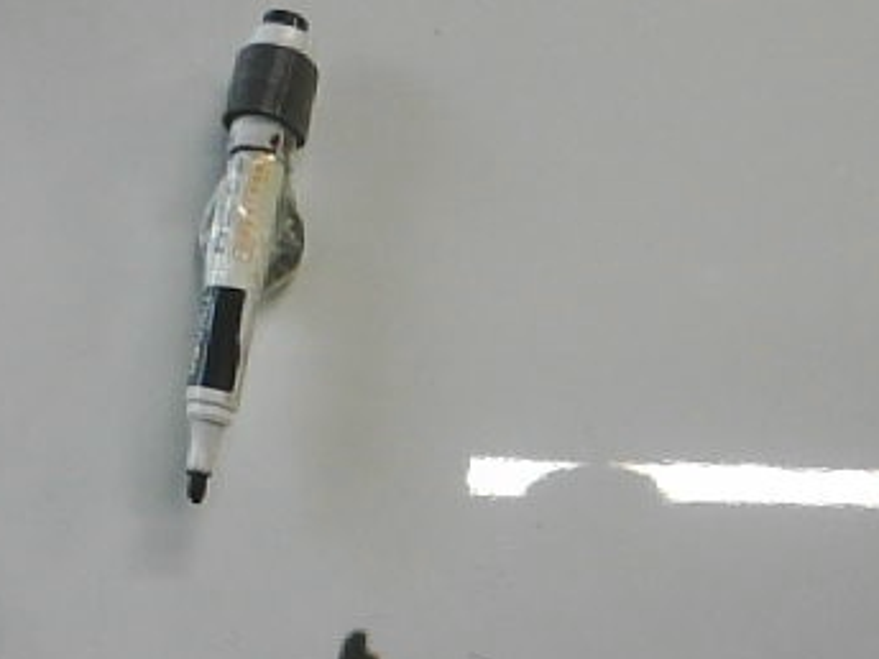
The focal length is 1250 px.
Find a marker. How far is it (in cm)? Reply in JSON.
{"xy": [249, 223], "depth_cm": 33.9}
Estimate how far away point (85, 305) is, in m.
0.363
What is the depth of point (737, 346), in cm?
35.6
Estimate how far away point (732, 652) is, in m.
0.351
